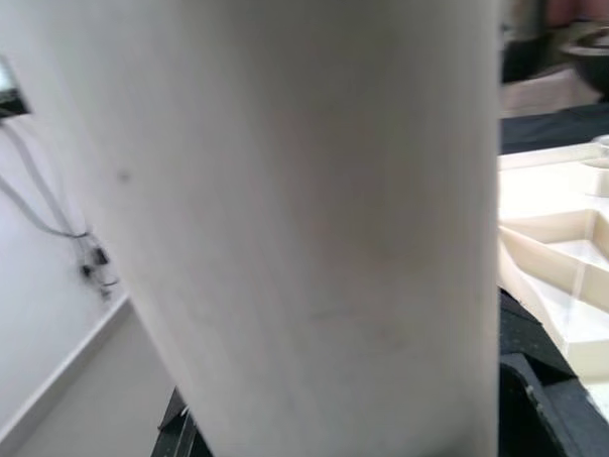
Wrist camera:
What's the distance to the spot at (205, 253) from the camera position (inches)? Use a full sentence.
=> Looking through the camera, the spot at (205, 253) is about 2.0 inches away.
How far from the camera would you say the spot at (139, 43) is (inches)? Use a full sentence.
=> In camera coordinates, the spot at (139, 43) has a depth of 1.7 inches.
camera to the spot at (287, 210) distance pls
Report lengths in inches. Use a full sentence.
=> The spot at (287, 210) appears at a camera distance of 1.9 inches.
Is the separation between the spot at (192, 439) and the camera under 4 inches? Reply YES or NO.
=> YES
